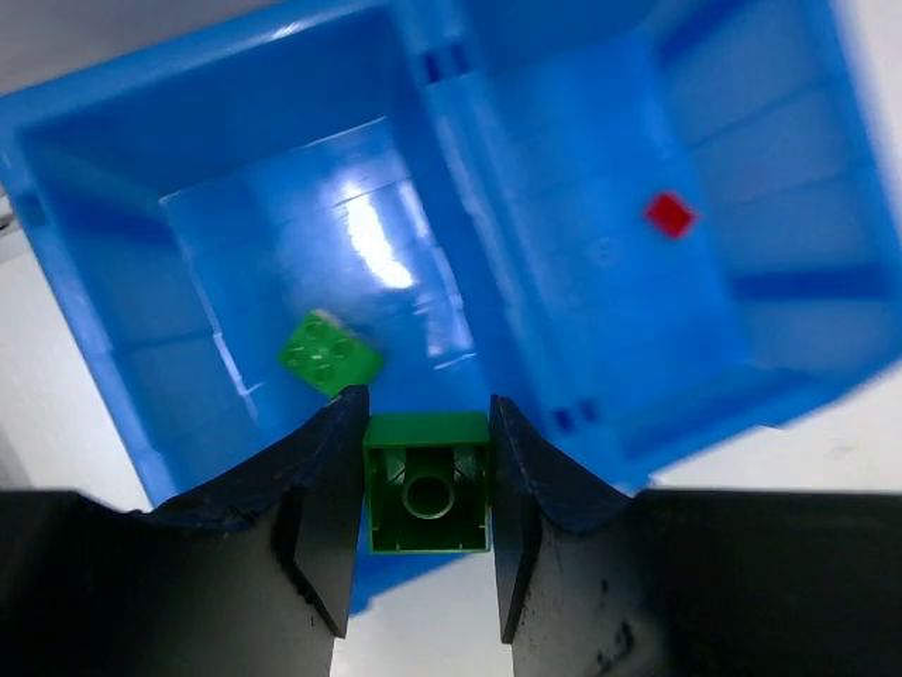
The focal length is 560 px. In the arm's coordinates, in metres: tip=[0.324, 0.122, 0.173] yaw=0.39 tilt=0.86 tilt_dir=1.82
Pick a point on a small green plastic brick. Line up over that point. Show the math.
Small green plastic brick: pixel (426, 494)
Going straight down, the gripper lands at: (428, 405)
Gap right in the picture ≈ -0.002 m
Gap up in the picture ≈ -0.019 m
Picture right, in the arm's axes = (cos(yaw), sin(yaw)) = (cos(0.39), sin(0.39)) = (0.925, 0.380)
Picture up, in the arm's axes = (-sin(yaw), cos(yaw)) = (-0.380, 0.925)
Move = gap right × picture right + gap up × picture up = -0.002 × (0.925, 0.380) + (-0.019) × (-0.380, 0.925) = (0.005, -0.018) m
Target = tip + move = (0.324, 0.122) + (0.005, -0.018) = (0.329, 0.104) m
Distance to move = √(0.005² + (-0.018)²) = 0.019 m
Lined up to begin with (within 0.02 m)? 0.019 < 0.02, so yes
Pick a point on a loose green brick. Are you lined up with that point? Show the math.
Loose green brick: pixel (327, 354)
Going straight down, the gripper lands at: (428, 405)
Gap right in the picture ≈ -0.034 m
Gap up in the picture ≈ 0.006 m
Picture right, in the arm's axes = (cos(yaw), sin(yaw)) = (cos(0.39), sin(0.39)) = (0.925, 0.380)
Picture up, in the arm's axes = (-sin(yaw), cos(yaw)) = (-0.380, 0.925)
Move = gap right × picture right + gap up × picture up = -0.034 × (0.925, 0.380) + 0.006 × (-0.380, 0.925) = (-0.034, -0.007) m
Target = tip + move = (0.324, 0.122) + (-0.034, -0.007) = (0.290, 0.115) m
Distance to move = √((-0.034)² + (-0.007)²) = 0.035 m
Lined up (within 0.02 m)? 0.035 ≥ 0.02, so no
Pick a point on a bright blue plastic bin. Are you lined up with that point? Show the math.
Bright blue plastic bin: pixel (85, 185)
Going straight down, the gripper lands at: (428, 405)
Gap right in the picture ≈ -0.121 m
Gap up in the picture ≈ 0.074 m
Picture right, in the arm's axes = (cos(yaw), sin(yaw)) = (cos(0.39), sin(0.39)) = (0.925, 0.380)
Picture up, in the arm's axes = (-sin(yaw), cos(yaw)) = (-0.380, 0.925)
Move = gap right × picture right + gap up × picture up = -0.121 × (0.925, 0.380) + 0.074 × (-0.380, 0.925) = (-0.140, 0.022) m
Target = tip + move = (0.324, 0.122) + (-0.140, 0.022) = (0.184, 0.144) m
Distance to move = √((-0.140)² + 0.022²) = 0.142 m
Lined up (within 0.02 m)? 0.142 ≥ 0.02, so no
